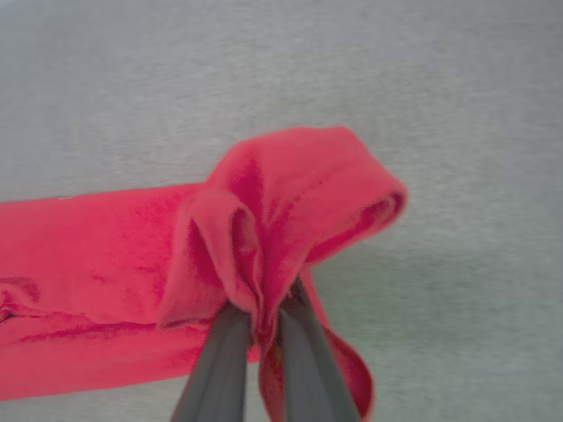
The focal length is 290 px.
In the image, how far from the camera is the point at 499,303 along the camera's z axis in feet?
0.496

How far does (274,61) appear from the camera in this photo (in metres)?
0.198

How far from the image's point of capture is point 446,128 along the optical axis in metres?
0.173

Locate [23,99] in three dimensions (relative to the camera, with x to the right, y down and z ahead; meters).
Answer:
(-0.227, -0.099, 0.232)

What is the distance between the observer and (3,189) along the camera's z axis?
211mm

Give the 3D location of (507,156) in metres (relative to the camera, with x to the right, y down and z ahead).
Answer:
(0.124, -0.030, 0.165)

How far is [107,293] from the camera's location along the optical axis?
162 mm

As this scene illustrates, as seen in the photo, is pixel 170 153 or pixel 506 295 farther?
pixel 170 153

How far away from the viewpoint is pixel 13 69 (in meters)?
0.247

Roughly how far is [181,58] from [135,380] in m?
0.222

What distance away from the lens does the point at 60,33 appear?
9.76 inches

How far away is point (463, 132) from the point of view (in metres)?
0.171

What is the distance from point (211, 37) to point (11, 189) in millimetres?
198

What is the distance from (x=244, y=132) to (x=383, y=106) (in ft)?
0.287

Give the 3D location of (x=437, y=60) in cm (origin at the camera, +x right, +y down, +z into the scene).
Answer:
(9.7, -9.4, 18.5)

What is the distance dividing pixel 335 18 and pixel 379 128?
0.292 ft

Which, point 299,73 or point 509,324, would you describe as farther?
point 299,73

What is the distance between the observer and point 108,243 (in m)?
0.171

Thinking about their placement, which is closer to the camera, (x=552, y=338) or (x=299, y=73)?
(x=552, y=338)

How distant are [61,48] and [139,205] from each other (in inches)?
7.63

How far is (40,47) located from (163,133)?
0.604 feet
